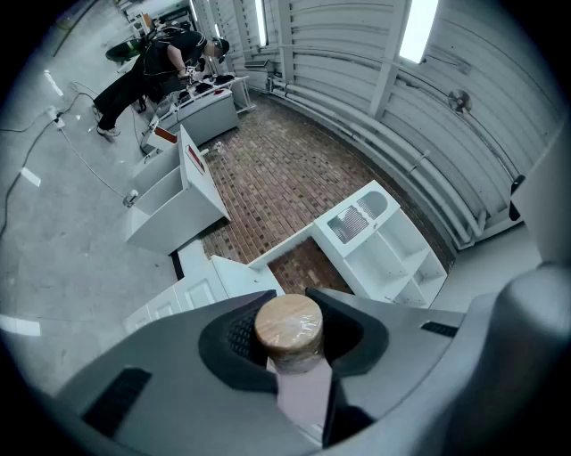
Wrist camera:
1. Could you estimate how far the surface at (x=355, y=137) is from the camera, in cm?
142.2
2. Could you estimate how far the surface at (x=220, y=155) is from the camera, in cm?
164.0
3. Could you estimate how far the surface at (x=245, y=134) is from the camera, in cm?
177.7
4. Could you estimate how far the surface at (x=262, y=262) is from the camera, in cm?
91.0
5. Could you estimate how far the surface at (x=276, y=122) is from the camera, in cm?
184.7
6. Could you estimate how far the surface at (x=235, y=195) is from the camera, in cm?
137.1
